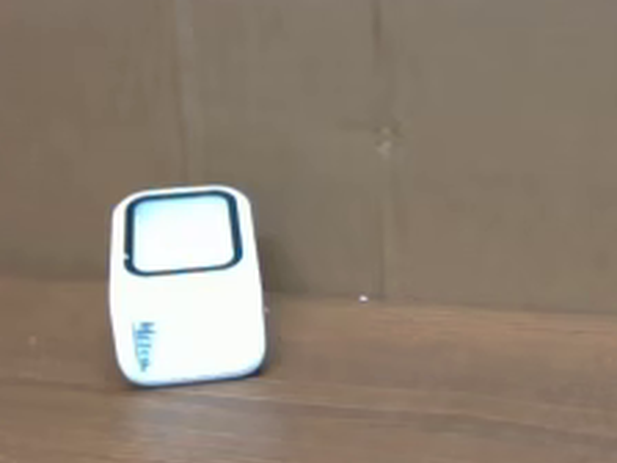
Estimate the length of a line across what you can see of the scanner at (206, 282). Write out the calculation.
True size ≈ 8.9 cm
Endpoints: (109, 292), (259, 277)
Apparent size = √((259 - 109)² + (292 - 277)²) = 151 px
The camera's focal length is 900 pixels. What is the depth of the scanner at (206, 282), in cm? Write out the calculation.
Distance from the camera = focal length × true size / apparent size = 900 × 8.9 / 151 = 53.0 cm
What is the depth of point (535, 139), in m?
0.582
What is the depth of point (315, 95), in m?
0.608
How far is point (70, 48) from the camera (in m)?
0.642
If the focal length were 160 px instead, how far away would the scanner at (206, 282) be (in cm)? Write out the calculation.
Distance from the camera = focal length × true size / apparent size = 160 × 8.9 / 151 = 9.4 cm
